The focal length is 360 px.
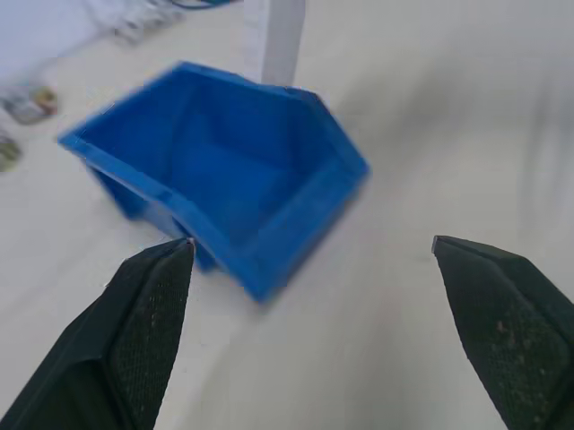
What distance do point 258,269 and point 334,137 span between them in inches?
3.81

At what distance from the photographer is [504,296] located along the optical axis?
0.070 m

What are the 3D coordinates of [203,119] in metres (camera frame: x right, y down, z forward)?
(-0.072, -0.083, 0.303)

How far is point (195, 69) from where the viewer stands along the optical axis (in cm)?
27.5

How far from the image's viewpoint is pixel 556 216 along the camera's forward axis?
0.221 meters

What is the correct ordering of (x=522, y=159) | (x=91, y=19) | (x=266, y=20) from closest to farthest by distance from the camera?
(x=266, y=20) → (x=522, y=159) → (x=91, y=19)

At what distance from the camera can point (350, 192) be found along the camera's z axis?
0.219 metres

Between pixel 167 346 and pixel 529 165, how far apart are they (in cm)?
27.5

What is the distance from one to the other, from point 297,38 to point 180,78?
0.110 metres

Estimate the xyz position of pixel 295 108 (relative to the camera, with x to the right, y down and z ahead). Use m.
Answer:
(0.006, -0.072, 0.235)

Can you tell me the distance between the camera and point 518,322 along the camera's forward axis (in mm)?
66

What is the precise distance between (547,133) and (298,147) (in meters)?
0.194

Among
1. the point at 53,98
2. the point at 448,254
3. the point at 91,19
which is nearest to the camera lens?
the point at 448,254

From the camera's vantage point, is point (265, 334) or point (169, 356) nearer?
point (169, 356)

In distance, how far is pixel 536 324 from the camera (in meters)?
0.062

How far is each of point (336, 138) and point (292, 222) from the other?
64 millimetres

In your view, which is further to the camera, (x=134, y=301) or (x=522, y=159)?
(x=522, y=159)

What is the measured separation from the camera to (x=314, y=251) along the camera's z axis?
23.4 cm

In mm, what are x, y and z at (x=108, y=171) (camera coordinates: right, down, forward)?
(-106, -27, 209)

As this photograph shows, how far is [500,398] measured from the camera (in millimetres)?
71

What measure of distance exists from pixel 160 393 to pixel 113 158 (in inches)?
7.05

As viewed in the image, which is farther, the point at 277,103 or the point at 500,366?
the point at 277,103

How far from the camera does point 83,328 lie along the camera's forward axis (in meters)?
0.061
